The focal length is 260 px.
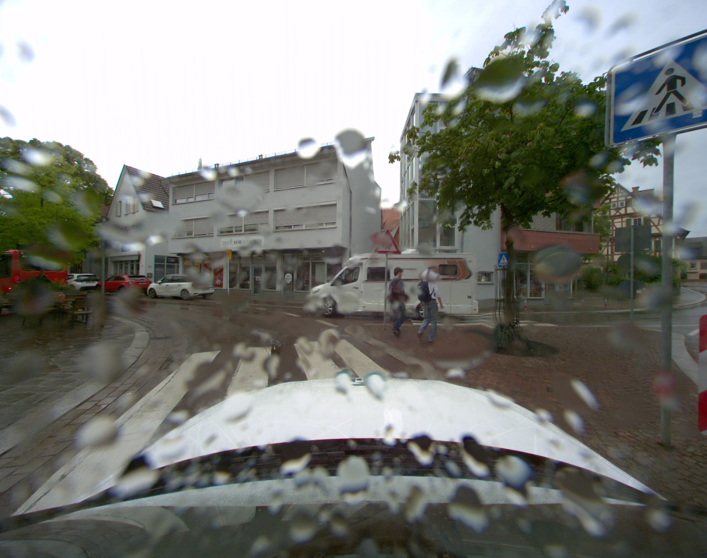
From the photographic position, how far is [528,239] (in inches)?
616

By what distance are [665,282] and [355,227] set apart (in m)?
32.7

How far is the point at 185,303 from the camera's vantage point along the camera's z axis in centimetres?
1662

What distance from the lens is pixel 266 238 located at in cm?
1776

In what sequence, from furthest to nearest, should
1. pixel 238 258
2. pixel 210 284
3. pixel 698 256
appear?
pixel 698 256 > pixel 238 258 > pixel 210 284

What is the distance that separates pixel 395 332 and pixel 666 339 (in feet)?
21.5

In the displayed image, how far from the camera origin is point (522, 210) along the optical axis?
6.31m

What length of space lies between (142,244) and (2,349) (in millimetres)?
22055

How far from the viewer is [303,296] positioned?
698 inches

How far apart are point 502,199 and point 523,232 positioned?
42.0 ft

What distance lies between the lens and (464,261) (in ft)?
33.4

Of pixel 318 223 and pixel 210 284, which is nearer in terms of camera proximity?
pixel 318 223

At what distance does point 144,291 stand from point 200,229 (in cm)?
581

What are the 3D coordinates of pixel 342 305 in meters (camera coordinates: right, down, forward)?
(-0.70, 1.16, 11.33)

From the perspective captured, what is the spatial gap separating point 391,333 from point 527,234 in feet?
43.2

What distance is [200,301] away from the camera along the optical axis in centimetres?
1647

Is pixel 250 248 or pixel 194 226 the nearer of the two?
pixel 250 248

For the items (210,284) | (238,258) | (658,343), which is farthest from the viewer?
(238,258)

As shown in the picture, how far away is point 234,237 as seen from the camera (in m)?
18.7

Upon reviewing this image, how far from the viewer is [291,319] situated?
9655 millimetres

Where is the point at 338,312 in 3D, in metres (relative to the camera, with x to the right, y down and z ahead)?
(-0.80, 1.44, 10.89)

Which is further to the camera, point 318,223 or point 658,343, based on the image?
point 318,223

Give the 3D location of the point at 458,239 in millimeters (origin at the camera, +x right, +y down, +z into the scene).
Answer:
(6051, -2268, 16072)
